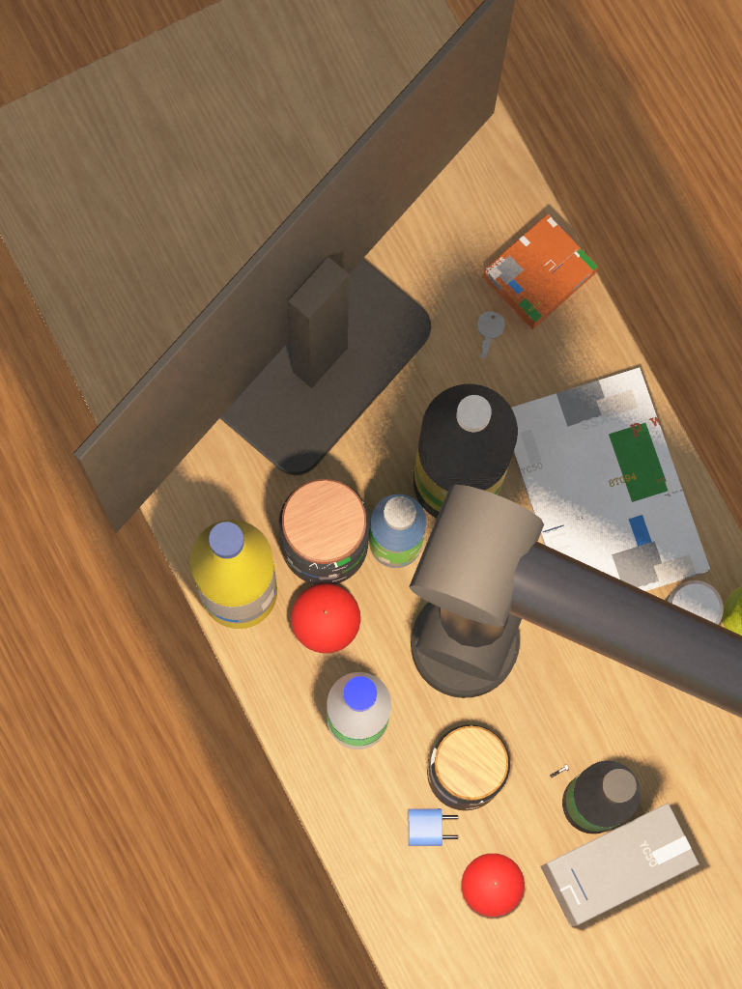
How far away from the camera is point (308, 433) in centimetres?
247.7

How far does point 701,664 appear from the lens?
6.464 ft

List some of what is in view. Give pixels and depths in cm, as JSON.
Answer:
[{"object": "monitor", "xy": [306, 298], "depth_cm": 222.4}, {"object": "book", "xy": [608, 482], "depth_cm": 246.7}]

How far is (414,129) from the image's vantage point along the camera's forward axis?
7.106 feet

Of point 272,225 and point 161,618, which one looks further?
point 161,618

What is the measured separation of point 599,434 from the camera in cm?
247.6

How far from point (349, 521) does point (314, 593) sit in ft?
0.330

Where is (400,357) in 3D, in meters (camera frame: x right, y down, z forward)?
(0.030, -0.138, 2.493)

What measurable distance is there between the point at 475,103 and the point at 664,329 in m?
0.958

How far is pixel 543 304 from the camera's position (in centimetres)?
248.7

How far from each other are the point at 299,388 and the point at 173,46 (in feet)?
1.277

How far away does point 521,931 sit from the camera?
239.6 centimetres

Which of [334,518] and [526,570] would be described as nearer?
[526,570]

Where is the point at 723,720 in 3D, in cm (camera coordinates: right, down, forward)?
(34.7, 22.3, 243.8)

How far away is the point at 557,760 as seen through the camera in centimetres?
242.8

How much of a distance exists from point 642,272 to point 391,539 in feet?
3.288

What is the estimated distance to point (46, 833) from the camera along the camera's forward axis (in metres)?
3.075

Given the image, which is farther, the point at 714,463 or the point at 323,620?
the point at 714,463
